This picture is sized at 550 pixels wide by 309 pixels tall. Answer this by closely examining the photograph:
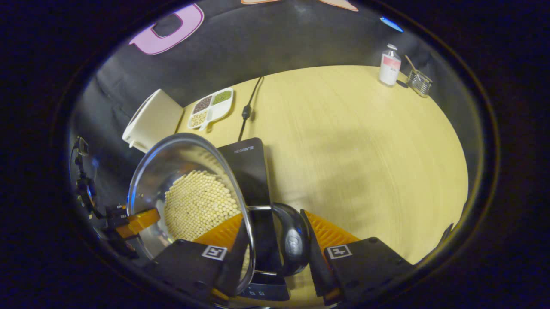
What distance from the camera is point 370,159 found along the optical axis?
208 millimetres

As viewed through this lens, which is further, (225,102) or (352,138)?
(225,102)

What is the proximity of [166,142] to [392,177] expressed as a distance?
381 millimetres

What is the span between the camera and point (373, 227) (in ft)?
0.512

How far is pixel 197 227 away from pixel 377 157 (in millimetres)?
333

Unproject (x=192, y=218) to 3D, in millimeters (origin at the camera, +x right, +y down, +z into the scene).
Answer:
(-128, 106, 165)

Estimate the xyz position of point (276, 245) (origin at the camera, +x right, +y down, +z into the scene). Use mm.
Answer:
(1, 121, 136)

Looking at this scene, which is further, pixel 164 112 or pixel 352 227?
pixel 164 112

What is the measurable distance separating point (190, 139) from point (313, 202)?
0.207m

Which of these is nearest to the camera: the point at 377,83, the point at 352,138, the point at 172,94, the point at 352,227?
the point at 352,227

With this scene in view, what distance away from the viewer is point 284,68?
372mm

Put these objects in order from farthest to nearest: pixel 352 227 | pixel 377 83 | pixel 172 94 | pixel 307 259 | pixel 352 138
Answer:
pixel 172 94
pixel 377 83
pixel 352 138
pixel 352 227
pixel 307 259

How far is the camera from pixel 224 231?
92 mm

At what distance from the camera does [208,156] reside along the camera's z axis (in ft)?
0.507

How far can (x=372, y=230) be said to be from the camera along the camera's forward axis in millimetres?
154

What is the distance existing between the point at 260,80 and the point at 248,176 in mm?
379

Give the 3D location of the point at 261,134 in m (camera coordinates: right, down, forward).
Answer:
(-0.031, -0.058, 0.289)

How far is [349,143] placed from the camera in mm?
232

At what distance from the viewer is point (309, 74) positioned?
35.1cm

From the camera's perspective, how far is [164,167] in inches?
7.00

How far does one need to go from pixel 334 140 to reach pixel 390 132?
14.0cm

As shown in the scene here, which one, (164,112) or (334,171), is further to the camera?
(164,112)

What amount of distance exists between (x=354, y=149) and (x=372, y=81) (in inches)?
12.07
